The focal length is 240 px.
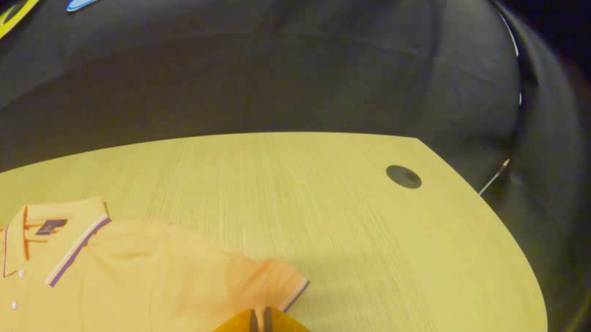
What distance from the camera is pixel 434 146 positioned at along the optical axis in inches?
17.74

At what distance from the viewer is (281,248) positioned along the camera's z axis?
0.175m

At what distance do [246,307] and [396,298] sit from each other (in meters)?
0.114

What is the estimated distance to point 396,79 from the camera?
0.371 m

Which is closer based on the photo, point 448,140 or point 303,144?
point 303,144

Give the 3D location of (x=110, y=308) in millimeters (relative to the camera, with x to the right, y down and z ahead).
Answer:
(-142, 120, 106)

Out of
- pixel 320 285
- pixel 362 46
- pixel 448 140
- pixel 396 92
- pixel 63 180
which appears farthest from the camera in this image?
pixel 448 140

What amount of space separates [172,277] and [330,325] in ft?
0.416

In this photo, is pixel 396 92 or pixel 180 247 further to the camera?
pixel 396 92

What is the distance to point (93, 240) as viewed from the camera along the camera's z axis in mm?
156

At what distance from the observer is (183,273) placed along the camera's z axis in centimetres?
14.7

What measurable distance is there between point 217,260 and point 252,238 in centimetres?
3.6

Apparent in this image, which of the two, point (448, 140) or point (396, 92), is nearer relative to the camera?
point (396, 92)

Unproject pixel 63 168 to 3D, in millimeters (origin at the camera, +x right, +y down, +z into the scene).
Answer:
(-374, -22, 245)

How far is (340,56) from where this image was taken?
1.097ft

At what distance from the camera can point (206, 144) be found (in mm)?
319

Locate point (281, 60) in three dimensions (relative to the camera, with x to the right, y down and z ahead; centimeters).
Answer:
(-1.4, -18.2, 32.3)

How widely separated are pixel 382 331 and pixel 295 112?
1.137ft

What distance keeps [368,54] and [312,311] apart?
0.402 metres

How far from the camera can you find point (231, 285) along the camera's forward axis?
141 millimetres

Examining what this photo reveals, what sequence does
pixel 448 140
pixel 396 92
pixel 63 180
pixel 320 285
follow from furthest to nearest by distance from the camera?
pixel 448 140 → pixel 396 92 → pixel 63 180 → pixel 320 285

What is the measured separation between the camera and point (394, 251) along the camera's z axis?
0.604ft

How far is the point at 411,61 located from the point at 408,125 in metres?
0.148
